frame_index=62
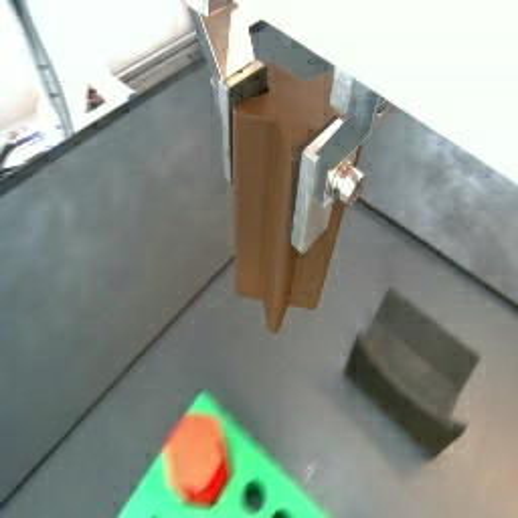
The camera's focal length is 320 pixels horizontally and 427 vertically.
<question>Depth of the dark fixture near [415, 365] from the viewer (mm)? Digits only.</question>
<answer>404</answer>
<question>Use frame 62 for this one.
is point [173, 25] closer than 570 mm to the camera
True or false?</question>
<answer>false</answer>
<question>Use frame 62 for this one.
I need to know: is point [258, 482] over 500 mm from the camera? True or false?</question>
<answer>false</answer>
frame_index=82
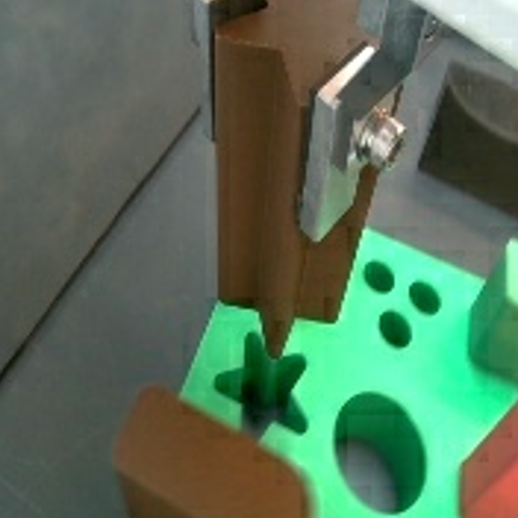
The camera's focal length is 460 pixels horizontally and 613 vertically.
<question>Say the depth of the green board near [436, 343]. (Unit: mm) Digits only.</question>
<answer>293</answer>
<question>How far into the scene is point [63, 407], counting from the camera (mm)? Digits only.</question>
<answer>301</answer>
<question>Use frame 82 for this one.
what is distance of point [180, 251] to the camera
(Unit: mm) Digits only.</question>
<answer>373</answer>
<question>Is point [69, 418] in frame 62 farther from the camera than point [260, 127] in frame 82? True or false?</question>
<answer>true</answer>
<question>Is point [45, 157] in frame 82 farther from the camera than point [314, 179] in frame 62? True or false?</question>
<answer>true</answer>
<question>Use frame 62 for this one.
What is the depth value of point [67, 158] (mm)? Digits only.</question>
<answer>377</answer>
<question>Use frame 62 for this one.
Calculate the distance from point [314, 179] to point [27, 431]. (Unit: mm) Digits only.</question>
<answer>404</answer>
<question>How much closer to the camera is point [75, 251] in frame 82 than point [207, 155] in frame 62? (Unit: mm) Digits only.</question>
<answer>126</answer>
